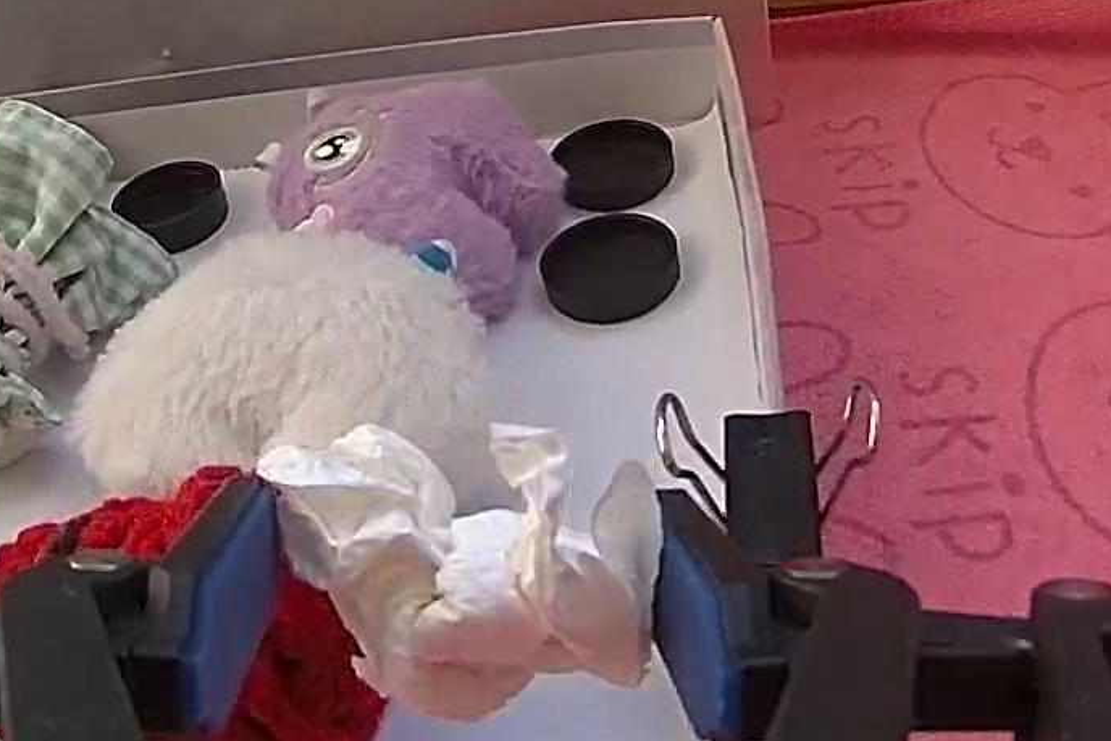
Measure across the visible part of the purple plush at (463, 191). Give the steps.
Actual size ~ 6.8 cm
Edges: (310, 122), (552, 232)
Size in the image = sqrt((552 - 310)**2 + (232 - 122)**2) = 266 px
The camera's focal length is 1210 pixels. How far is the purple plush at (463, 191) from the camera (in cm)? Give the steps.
Depth = focal length * actual size / size in the image = 1210 * 6.8 / 266 = 30.9 cm
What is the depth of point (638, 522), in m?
0.12
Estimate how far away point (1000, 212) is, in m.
0.29
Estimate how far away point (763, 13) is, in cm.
32.7
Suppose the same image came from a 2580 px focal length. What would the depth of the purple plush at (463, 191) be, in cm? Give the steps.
Depth = focal length * actual size / size in the image = 2580 * 6.8 / 266 = 66.0 cm
